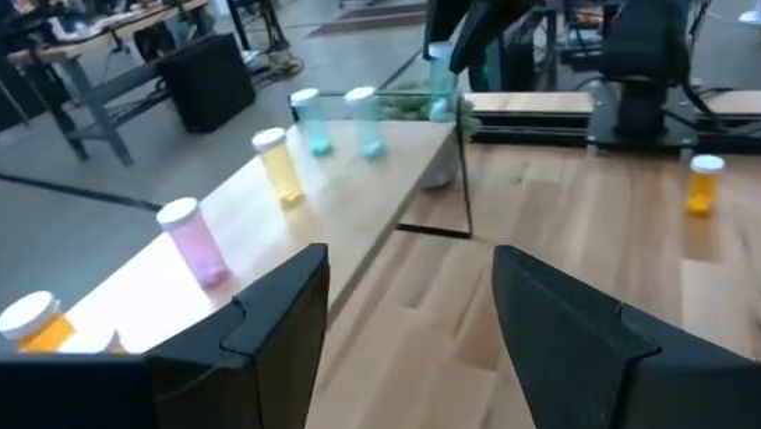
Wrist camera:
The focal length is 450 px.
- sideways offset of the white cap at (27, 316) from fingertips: 0.192 m to the left
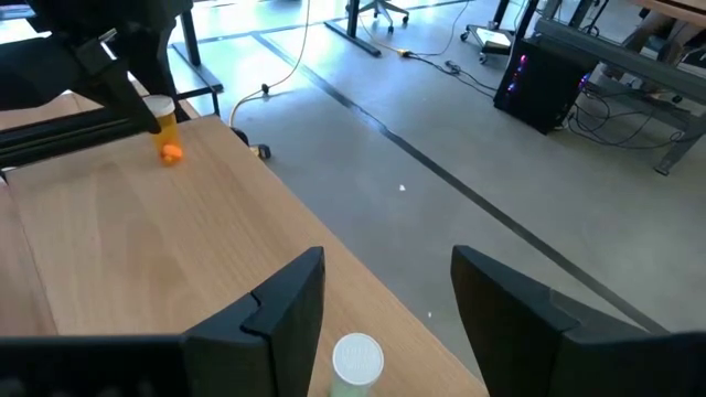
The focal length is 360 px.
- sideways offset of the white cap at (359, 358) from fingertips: 0.011 m to the left
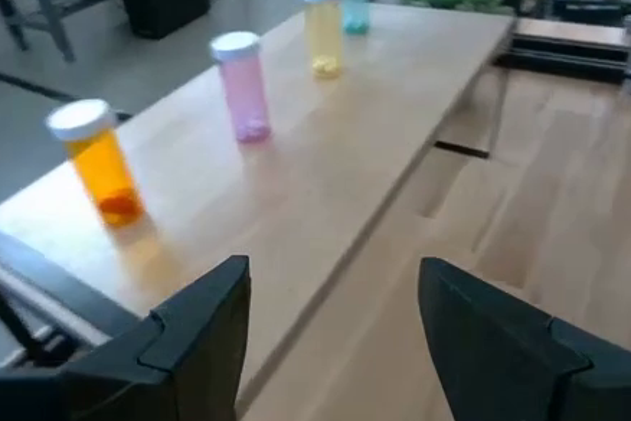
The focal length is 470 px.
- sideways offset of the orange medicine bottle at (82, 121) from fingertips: 0.106 m to the left
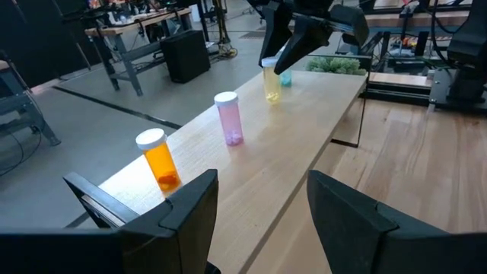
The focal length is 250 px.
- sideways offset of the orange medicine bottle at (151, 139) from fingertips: 0.095 m to the left
